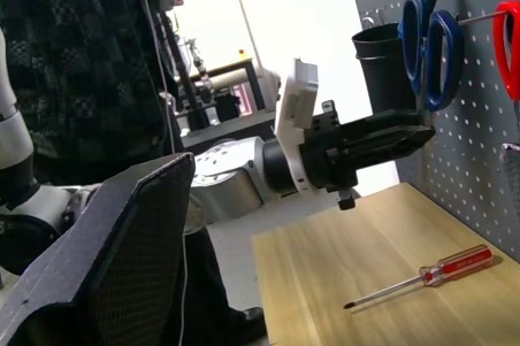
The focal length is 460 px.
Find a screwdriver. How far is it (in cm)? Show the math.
Position in the image: (466, 262)
Opposite edges: (348, 308), (490, 252)
Span in pixels = √((490 − 348)² + (308 − 252)²) = 153 px
Physical span ≈ 17.5 cm
Depth = focal length × physical span / span in pixels = 460 × 17.5 / 153 = 52.6 cm
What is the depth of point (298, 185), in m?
0.400
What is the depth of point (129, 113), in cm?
88.1
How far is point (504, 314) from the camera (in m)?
0.432
